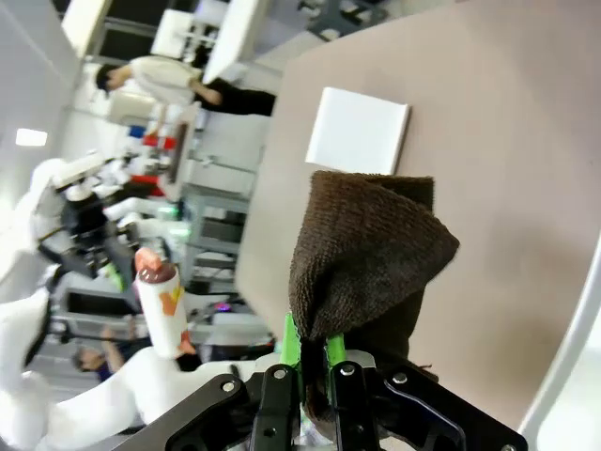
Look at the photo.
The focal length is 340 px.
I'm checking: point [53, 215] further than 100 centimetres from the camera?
no

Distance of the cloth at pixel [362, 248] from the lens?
12.7 centimetres

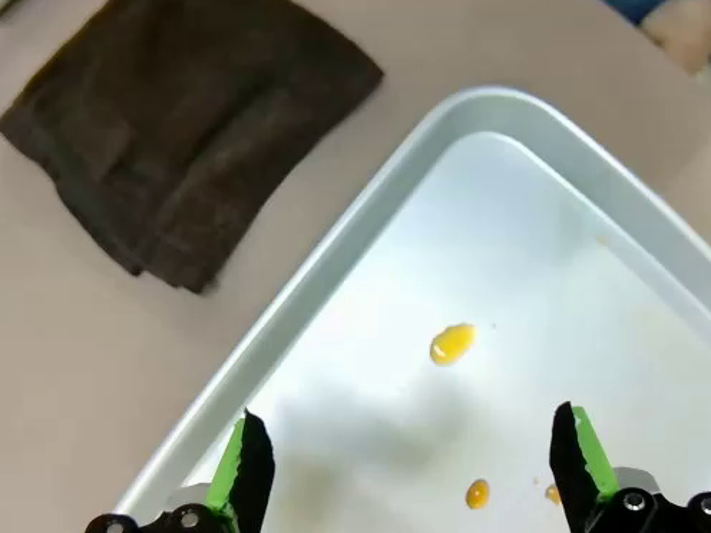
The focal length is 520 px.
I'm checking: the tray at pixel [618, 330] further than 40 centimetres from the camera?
no

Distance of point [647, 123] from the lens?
28.8 centimetres

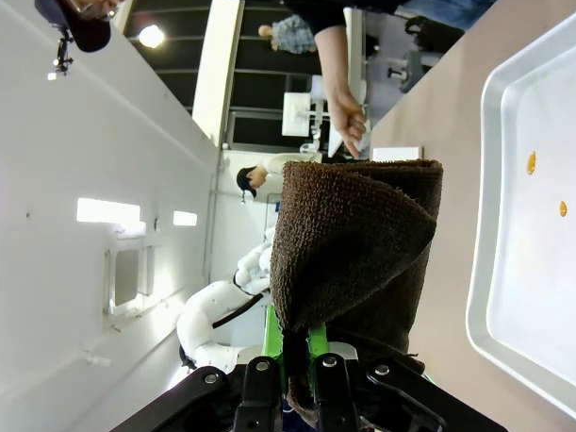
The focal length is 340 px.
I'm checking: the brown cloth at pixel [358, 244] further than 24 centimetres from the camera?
no

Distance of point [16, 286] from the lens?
153.1 centimetres

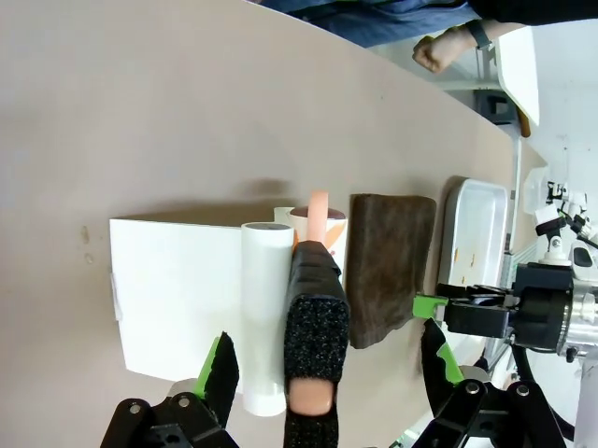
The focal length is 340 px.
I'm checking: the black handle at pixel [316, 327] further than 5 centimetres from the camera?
yes

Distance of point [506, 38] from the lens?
72.1 centimetres

